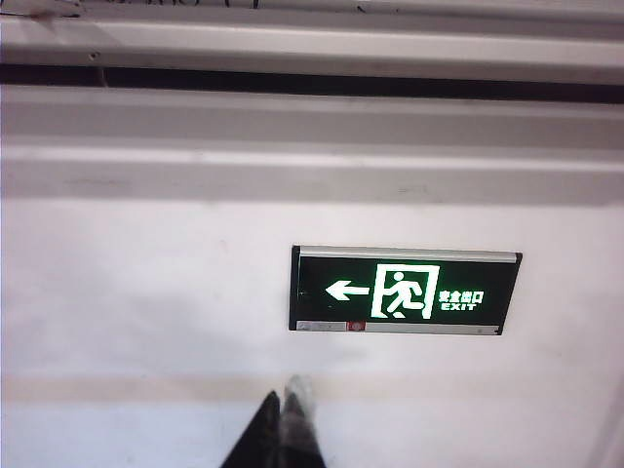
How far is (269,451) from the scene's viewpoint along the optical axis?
7.9cm

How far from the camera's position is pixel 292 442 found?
0.265 feet

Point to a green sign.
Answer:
(405, 293)
